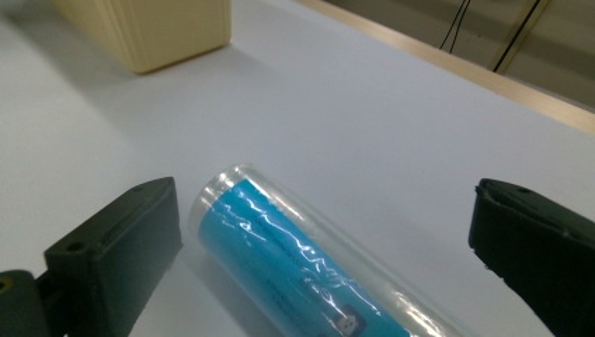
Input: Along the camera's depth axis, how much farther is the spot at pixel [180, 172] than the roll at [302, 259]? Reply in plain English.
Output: By about 10.1 cm.
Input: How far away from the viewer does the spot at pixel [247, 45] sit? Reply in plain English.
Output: 39.5 cm.
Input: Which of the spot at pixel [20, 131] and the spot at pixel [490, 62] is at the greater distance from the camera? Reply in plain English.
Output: I'd go with the spot at pixel [490, 62].
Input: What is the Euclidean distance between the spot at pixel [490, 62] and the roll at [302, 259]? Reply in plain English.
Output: ~153.9 cm
